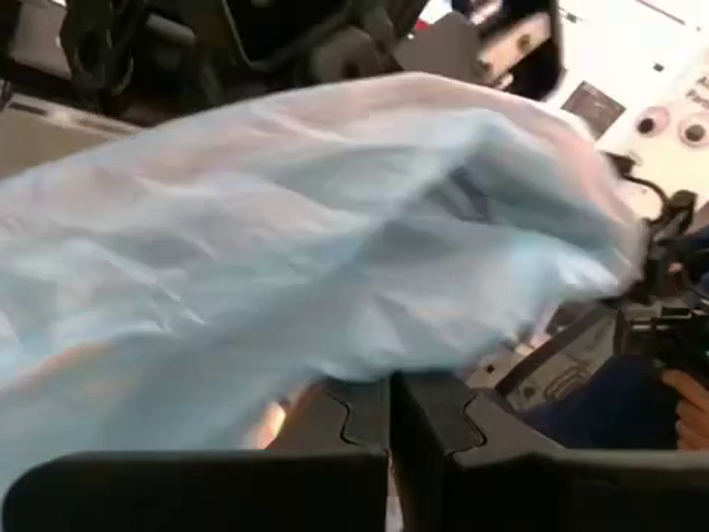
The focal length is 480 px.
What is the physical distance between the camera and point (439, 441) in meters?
0.065

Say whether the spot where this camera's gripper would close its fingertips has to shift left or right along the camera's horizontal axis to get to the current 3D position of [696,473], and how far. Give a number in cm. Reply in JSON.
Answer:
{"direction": "right", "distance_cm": 1.7}

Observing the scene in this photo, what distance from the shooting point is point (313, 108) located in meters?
0.129

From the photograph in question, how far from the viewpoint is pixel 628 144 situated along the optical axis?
8.884ft

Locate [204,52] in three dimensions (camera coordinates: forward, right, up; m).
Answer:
(0.147, -0.046, 0.066)

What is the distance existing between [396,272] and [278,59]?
85mm

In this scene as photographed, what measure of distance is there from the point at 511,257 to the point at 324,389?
4.5 cm

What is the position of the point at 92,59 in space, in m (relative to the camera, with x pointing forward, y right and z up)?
(0.225, -0.125, 0.098)

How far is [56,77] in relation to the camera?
74.3 centimetres

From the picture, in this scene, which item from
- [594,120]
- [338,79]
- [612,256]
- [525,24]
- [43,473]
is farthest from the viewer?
[594,120]

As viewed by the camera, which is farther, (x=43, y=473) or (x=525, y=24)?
(x=525, y=24)

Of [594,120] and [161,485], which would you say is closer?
[161,485]

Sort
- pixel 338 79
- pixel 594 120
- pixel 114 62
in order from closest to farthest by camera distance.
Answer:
pixel 338 79
pixel 114 62
pixel 594 120

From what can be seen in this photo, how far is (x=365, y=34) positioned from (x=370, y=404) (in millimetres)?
112

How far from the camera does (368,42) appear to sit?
0.454 feet

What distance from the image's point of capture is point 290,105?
13.0 cm

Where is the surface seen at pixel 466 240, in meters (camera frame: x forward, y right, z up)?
(0.096, 0.022, 0.005)

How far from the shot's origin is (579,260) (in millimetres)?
94

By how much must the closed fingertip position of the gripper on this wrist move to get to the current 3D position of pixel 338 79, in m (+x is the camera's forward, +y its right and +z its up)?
(0.031, -0.014, 0.075)

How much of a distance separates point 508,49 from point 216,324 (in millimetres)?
147

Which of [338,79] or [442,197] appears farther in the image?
[338,79]

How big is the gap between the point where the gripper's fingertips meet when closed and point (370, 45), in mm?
89

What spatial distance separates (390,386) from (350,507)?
0.044 m

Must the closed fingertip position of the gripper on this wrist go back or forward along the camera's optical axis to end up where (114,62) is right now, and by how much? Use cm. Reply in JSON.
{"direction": "forward", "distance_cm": 11.2}

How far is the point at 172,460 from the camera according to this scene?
0.035 m

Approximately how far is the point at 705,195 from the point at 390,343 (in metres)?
3.036

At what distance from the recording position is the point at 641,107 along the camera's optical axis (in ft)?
8.784
